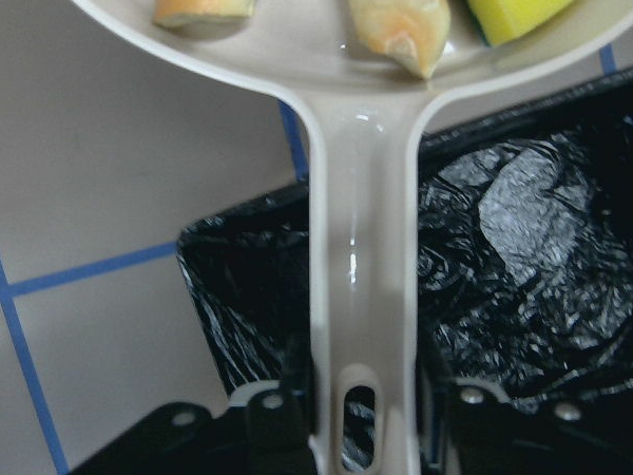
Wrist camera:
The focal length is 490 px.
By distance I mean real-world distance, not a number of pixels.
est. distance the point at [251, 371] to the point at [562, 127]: 25.8 cm.
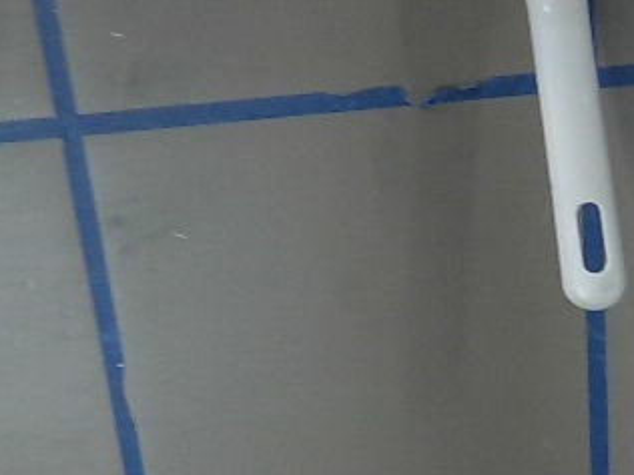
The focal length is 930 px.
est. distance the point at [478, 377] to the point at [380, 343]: 5.3 cm.
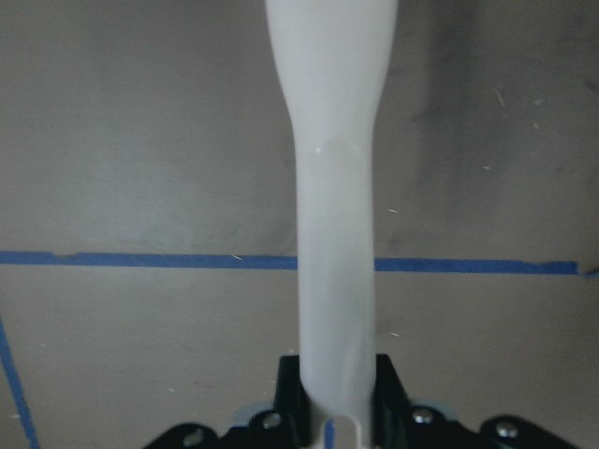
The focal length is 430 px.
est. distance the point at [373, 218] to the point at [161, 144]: 13.5 cm.
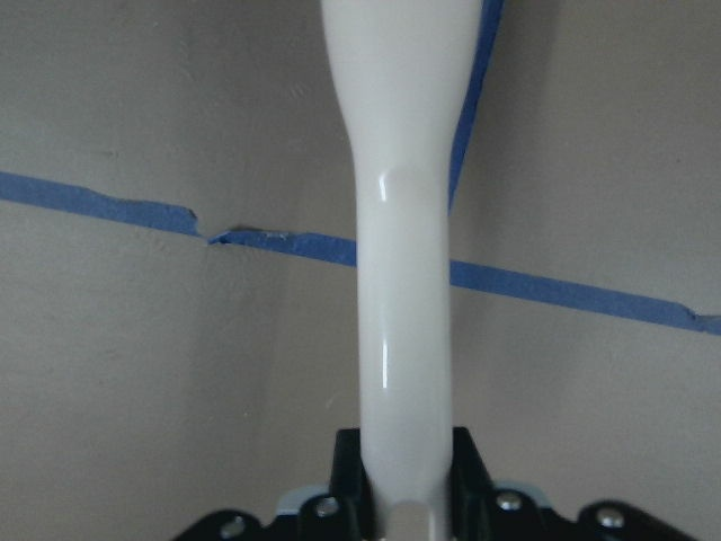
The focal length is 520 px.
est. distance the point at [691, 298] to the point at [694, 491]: 9.4 cm.
